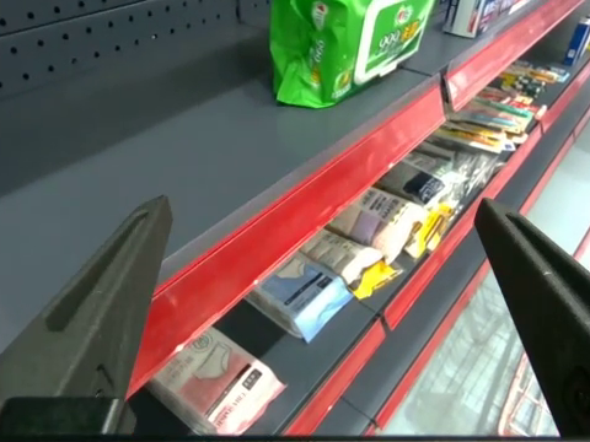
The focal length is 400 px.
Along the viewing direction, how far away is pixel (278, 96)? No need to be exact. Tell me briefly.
From the viewpoint of this photo, pixel (278, 96) is 36 centimeters away.
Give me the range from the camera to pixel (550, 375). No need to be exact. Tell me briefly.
Measured from the camera, pixel (550, 375) is 10 centimeters away.
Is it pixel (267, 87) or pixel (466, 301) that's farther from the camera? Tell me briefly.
Comparing pixel (466, 301) and pixel (267, 87), the more distant object is pixel (466, 301).
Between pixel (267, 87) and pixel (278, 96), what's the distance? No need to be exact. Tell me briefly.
A straight line from pixel (267, 87) to pixel (278, 96) would be 4 centimeters long.
